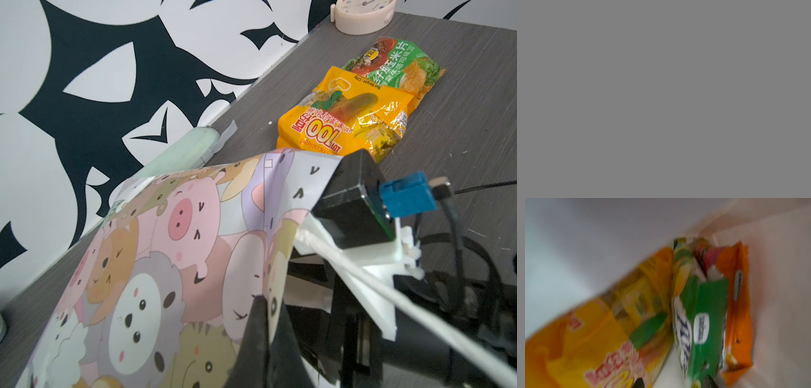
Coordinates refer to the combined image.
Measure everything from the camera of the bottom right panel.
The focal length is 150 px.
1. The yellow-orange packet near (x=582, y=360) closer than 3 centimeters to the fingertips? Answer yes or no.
No.
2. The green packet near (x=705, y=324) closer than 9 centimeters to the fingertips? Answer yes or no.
Yes.
